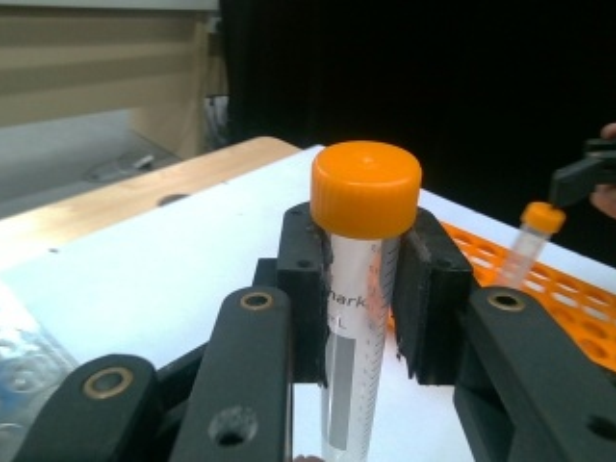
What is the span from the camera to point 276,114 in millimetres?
1512

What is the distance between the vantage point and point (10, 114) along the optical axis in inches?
52.76

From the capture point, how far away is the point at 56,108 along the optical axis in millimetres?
1441

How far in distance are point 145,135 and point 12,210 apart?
2.653 feet

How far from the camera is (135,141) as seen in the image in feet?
7.00

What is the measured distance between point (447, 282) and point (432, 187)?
1185 mm

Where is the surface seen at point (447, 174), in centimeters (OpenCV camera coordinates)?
(39.0, -15.9, 116.4)

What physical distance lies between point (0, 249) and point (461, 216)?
485 mm

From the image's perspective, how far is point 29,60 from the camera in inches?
51.56

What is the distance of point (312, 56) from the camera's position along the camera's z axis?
1.37 m

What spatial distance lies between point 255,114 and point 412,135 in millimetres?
594

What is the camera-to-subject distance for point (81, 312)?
0.30 metres

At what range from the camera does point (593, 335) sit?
0.967 ft

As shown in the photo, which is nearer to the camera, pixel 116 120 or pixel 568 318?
pixel 568 318

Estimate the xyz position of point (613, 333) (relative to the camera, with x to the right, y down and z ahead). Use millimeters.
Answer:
(221, 75, 298)

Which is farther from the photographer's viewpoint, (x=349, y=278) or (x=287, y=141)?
(x=287, y=141)

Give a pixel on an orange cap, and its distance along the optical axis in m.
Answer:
(366, 199), 0.084 m

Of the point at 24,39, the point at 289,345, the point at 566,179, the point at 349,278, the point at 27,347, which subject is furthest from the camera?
the point at 24,39
